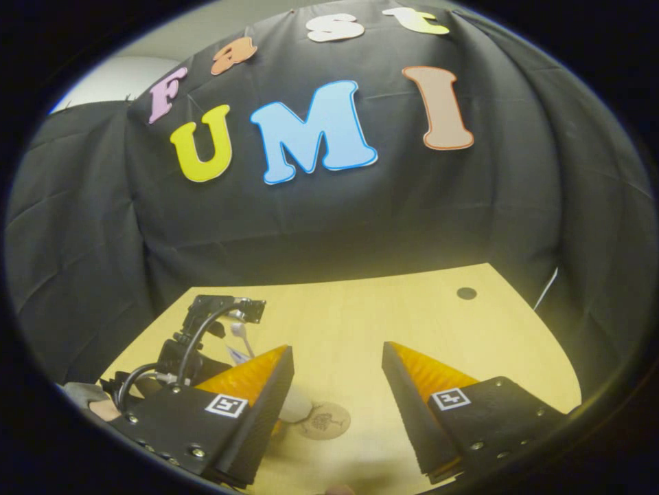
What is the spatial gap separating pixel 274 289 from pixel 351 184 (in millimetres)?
440

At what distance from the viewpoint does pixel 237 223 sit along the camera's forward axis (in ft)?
2.436

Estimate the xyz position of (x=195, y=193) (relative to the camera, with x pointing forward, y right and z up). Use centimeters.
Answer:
(72.5, -52.0, 24.2)

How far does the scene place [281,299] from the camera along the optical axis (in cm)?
63.0

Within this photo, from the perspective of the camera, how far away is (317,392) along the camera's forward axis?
0.296 metres

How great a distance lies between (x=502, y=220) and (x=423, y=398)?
622 mm

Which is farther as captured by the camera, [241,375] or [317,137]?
[317,137]

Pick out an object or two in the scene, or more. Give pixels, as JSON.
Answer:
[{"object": "cup", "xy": [294, 406]}, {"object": "round brown coaster", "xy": [323, 421]}]

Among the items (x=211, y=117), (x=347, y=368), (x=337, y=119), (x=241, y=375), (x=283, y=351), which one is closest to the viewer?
(x=241, y=375)

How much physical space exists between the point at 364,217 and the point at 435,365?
0.535 metres

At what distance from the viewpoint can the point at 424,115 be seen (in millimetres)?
419

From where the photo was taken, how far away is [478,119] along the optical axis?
382 millimetres

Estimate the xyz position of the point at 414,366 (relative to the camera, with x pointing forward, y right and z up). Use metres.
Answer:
(0.101, 0.048, -0.076)

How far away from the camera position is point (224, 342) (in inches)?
17.69

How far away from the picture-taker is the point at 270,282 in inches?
31.60

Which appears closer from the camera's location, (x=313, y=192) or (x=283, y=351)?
(x=283, y=351)

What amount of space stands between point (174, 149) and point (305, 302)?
0.865m

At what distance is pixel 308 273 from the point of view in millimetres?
742
